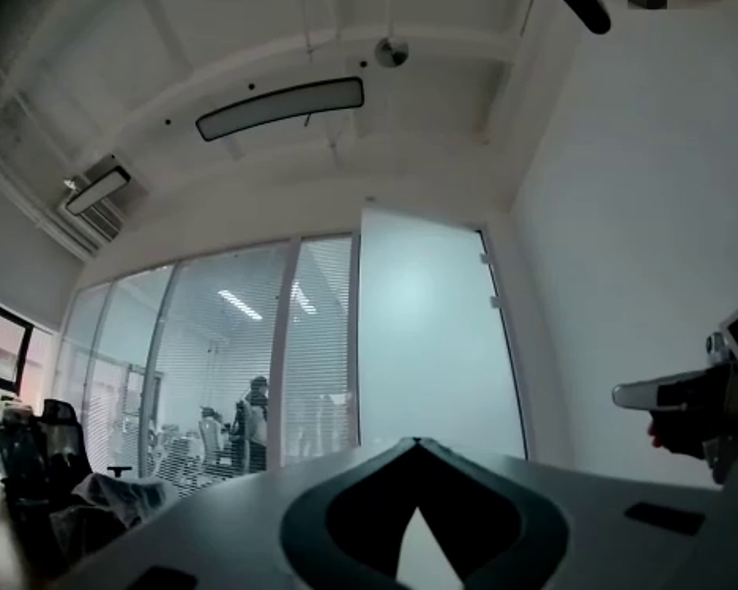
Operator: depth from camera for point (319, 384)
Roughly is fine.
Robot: 4 feet
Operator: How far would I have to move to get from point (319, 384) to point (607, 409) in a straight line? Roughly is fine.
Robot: 5 feet
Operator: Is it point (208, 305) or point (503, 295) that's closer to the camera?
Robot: Point (503, 295)
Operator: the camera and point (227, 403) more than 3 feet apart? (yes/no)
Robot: Yes
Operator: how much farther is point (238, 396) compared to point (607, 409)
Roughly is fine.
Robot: 2 feet
